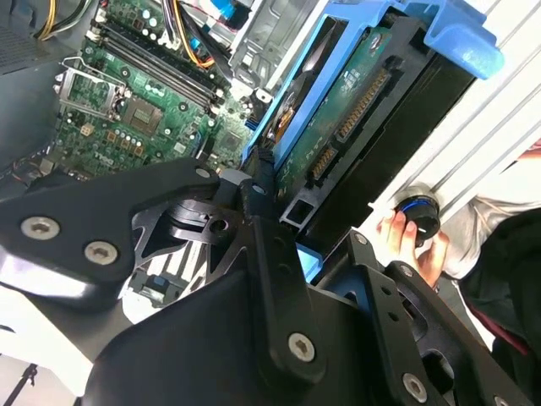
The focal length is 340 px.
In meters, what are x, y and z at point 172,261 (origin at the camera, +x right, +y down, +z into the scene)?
(-0.127, 0.079, 0.438)

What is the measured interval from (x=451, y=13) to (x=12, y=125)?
15.64 inches

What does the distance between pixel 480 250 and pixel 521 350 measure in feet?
0.736

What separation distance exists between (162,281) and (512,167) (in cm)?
70.3

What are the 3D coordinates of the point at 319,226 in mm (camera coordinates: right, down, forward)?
(19, 9, 128)

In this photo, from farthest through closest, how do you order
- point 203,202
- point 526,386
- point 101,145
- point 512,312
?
point 512,312 > point 526,386 > point 101,145 > point 203,202

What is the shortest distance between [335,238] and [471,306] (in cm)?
102.8

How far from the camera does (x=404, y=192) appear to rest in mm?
481

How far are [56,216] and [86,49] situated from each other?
38.7 cm

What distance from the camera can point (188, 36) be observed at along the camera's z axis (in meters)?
0.333

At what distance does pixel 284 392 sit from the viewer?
0.060 m

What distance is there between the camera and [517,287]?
2.358 ft

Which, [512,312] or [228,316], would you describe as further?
[512,312]

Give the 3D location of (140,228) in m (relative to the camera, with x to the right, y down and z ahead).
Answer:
(-0.036, 0.008, 0.094)

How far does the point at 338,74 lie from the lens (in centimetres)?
13.0

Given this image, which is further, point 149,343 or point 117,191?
point 117,191

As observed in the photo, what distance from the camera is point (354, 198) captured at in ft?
0.401

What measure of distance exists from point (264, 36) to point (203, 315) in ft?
1.218

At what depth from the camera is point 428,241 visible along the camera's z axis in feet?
1.558

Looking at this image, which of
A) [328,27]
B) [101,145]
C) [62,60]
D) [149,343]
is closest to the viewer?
[149,343]

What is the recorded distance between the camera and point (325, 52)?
0.161m

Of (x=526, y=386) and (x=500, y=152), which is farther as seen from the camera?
(x=526, y=386)

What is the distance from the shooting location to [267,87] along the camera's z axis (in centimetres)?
26.3
